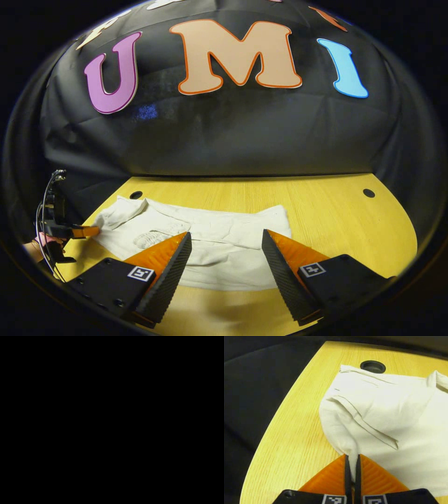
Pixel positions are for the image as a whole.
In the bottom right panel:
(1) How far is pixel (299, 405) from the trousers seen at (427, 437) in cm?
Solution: I get 19.5 cm.
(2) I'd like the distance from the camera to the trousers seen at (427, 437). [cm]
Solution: I'd say 16.1 cm.
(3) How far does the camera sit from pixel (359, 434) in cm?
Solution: Its depth is about 17.4 cm.
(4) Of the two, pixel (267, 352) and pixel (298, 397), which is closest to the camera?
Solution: That would be pixel (298, 397).
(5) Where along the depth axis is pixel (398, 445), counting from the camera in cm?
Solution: The camera is 16.0 cm from pixel (398, 445).
